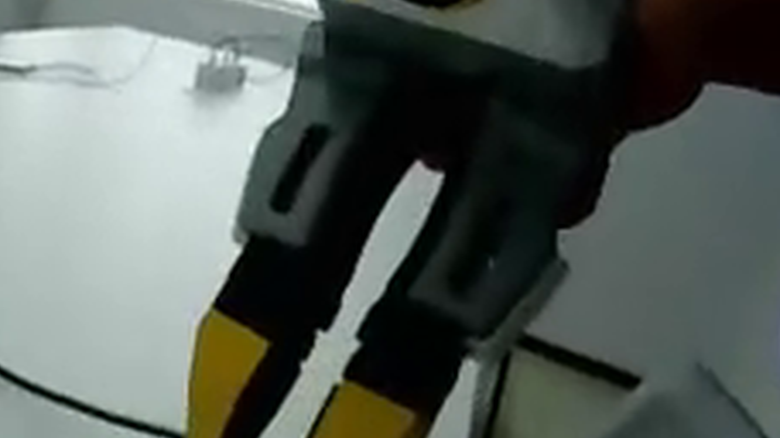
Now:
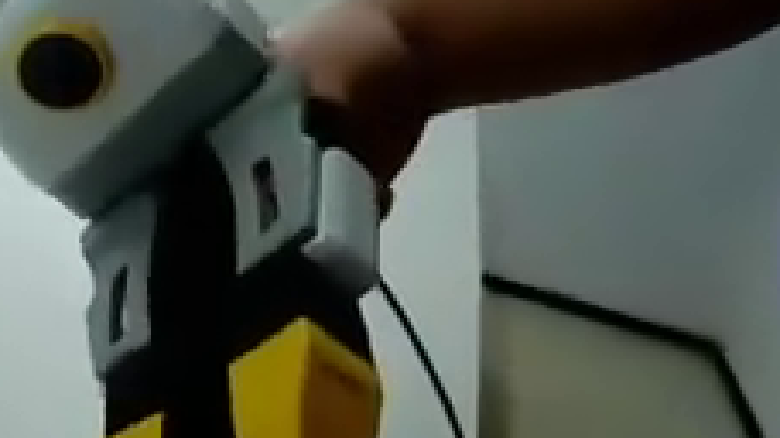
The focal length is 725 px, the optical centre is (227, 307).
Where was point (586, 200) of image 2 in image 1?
[600, 258]
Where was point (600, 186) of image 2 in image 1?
[614, 246]
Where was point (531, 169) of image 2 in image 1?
hidden
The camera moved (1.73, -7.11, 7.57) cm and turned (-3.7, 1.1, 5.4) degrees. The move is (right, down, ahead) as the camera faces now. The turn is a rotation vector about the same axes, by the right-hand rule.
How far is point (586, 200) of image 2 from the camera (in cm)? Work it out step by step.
In image 1: (600, 258)
Lens distortion: too large to triangulate
Estimated depth ≈ 214.0 cm
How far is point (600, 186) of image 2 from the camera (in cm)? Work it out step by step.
In image 1: (614, 246)
Lens distortion: too large to triangulate
Estimated depth ≈ 210.3 cm
